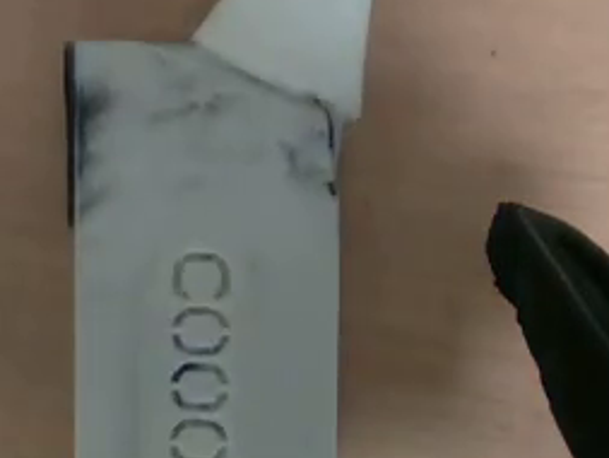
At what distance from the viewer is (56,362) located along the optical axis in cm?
14.2

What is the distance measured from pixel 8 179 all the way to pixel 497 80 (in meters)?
0.10

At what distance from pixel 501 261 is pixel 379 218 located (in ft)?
0.09

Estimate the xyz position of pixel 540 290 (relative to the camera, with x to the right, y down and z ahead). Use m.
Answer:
(0.034, 0.009, 0.128)

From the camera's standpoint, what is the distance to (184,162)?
0.453ft

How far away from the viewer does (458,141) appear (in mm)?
166

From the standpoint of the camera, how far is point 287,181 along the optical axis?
142 millimetres

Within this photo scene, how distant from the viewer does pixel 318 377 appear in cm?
14.2

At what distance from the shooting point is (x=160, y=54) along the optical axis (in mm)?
140

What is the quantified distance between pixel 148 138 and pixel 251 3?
3.1 cm

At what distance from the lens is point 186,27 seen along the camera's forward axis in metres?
0.15

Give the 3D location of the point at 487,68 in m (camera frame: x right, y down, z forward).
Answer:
(0.035, -0.032, 0.169)

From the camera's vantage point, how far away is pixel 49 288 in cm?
14.3

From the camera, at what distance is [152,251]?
136mm

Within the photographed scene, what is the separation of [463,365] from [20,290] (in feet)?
0.28

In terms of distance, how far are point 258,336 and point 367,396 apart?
0.03 metres

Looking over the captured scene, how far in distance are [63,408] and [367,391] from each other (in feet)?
0.19

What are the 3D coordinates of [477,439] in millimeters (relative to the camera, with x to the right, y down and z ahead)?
(32, 41, 160)
